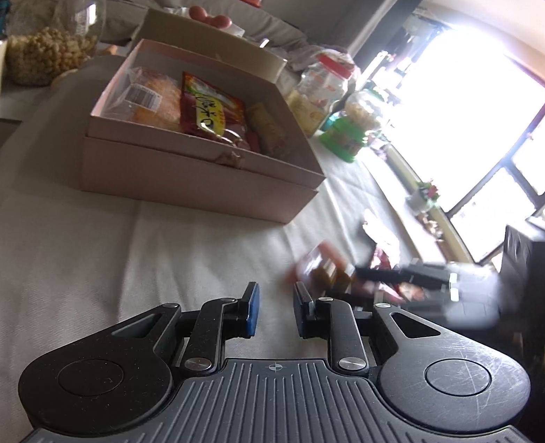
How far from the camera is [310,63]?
1.427 m

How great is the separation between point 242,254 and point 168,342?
0.134 metres

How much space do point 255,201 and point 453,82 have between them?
338.1cm

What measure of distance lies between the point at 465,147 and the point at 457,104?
0.530m

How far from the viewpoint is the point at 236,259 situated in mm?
201

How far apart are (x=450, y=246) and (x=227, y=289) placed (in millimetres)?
2797

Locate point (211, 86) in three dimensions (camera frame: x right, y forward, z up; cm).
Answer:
(-7.6, 28.7, 16.7)

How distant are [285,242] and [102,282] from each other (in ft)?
0.539

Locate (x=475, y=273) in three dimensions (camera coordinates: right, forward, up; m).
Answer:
(0.202, 0.198, -0.051)

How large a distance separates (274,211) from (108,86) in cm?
17.6

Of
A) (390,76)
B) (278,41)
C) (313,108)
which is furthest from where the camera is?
(390,76)

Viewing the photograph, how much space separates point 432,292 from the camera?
0.208 meters

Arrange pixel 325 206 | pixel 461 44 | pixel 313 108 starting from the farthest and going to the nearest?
1. pixel 461 44
2. pixel 313 108
3. pixel 325 206

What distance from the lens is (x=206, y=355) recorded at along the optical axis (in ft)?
0.208

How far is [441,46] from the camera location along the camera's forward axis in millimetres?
2228

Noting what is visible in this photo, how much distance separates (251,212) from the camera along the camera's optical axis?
9.01 inches

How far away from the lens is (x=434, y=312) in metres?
0.141

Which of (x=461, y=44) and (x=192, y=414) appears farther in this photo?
(x=461, y=44)

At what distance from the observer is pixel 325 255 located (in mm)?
240

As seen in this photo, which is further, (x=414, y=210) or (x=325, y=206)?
(x=414, y=210)

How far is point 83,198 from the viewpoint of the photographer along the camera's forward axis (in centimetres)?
15.6

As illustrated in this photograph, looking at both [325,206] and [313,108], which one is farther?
[313,108]

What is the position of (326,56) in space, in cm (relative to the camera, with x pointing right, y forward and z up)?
(9.1, 37.6, 28.2)
